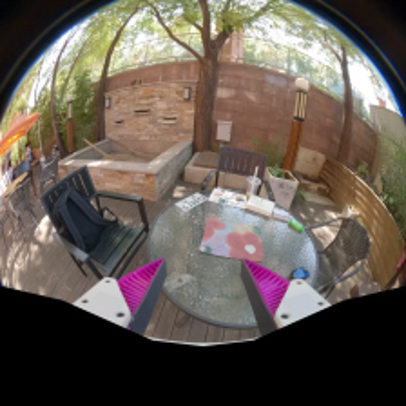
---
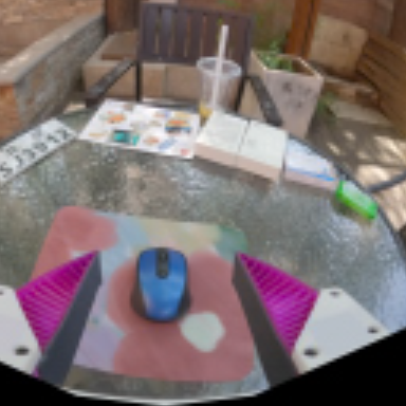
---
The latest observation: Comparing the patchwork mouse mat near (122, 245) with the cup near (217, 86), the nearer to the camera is the patchwork mouse mat.
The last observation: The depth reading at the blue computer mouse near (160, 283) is 27 cm.
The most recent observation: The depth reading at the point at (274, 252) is 36 cm.
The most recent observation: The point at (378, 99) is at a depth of 266 cm.
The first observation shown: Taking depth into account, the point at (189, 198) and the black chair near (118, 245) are 58 cm apart.
